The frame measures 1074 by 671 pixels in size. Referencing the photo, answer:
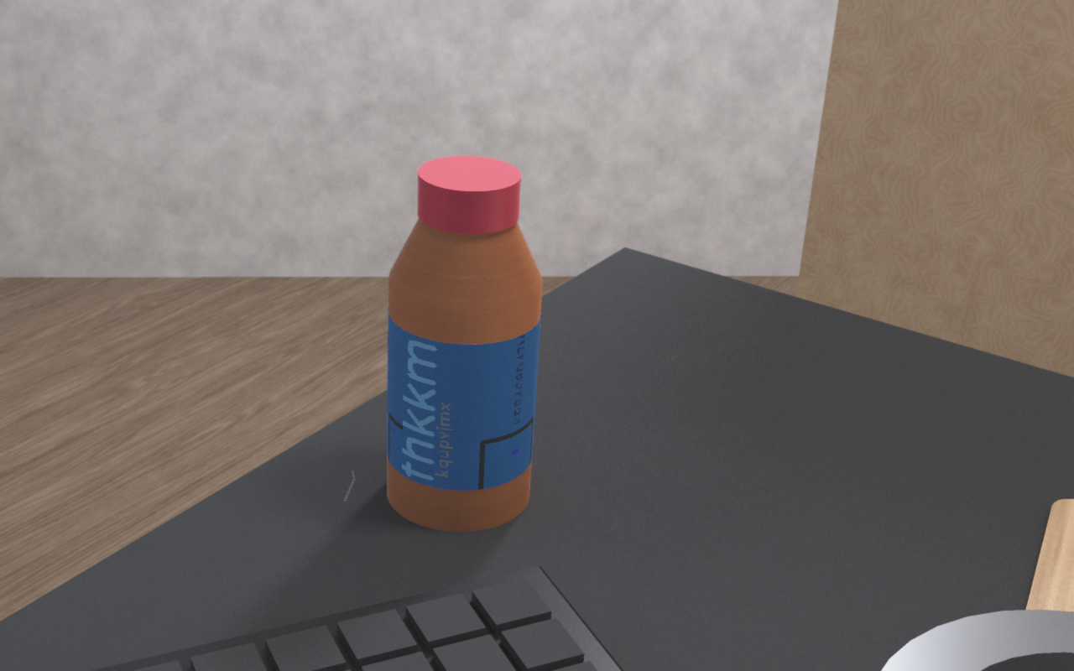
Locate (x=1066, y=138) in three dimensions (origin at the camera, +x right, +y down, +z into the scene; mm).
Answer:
(286, -106, 799)

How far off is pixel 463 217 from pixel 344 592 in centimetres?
11.3

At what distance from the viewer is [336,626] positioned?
38.4 cm

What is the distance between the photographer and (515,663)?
1.230 feet

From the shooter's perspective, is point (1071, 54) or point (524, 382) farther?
point (1071, 54)

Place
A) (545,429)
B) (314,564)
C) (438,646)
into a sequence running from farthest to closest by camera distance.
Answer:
(545,429) → (314,564) → (438,646)

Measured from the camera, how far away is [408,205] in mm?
2734

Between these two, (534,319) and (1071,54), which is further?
(1071,54)

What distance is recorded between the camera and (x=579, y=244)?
281.2 centimetres

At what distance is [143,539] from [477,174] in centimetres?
14.9

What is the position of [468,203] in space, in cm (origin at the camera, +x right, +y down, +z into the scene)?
(-1.9, -3.7, 41.7)

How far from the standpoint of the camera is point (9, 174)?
8.578 feet

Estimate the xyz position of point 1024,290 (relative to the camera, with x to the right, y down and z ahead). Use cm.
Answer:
(27.8, -2.6, 84.1)

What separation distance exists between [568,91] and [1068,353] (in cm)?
190.6

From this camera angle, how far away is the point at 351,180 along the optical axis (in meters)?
2.699

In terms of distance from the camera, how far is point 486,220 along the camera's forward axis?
420 millimetres

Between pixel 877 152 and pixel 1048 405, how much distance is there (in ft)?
1.100

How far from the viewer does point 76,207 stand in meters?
2.656

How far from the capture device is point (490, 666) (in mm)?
369

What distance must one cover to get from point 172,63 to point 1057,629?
240.6cm

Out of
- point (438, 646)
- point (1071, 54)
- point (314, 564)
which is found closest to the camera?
point (438, 646)

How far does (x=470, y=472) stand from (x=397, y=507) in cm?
3.1
